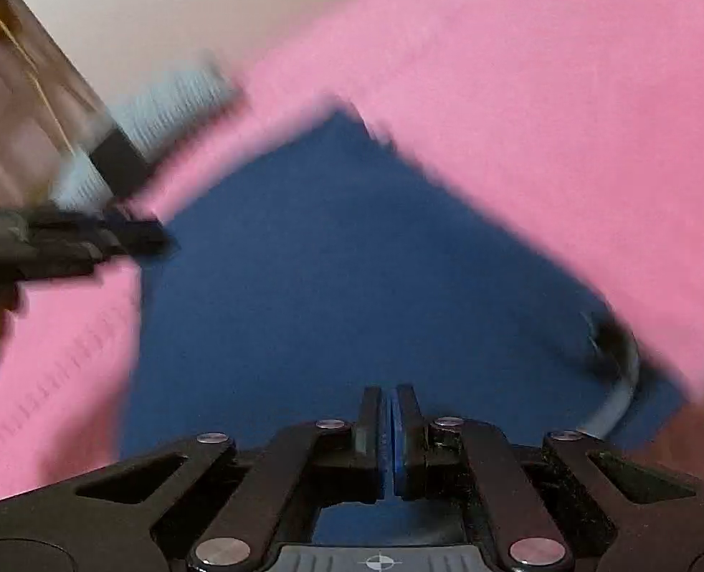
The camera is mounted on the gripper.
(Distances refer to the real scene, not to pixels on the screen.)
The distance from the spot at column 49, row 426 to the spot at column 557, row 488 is 496 millimetres.
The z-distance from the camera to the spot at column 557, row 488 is 81 millimetres.
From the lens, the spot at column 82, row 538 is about 57 millimetres away.
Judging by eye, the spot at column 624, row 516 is 62 millimetres from the camera.
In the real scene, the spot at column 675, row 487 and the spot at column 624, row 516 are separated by 15 millimetres, point to point.
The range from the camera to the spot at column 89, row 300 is 651 millimetres.
